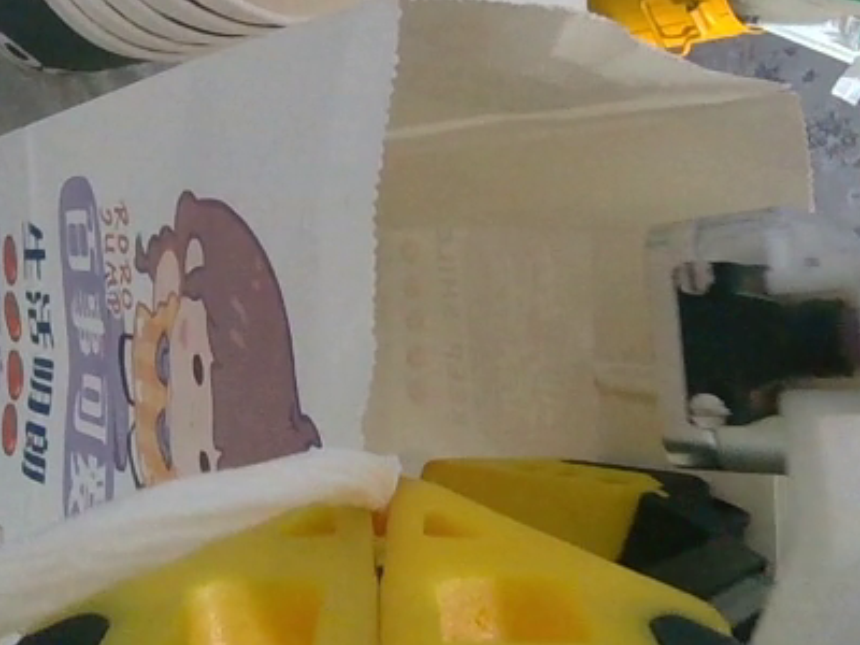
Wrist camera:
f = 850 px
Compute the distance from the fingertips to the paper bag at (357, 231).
3.7 centimetres
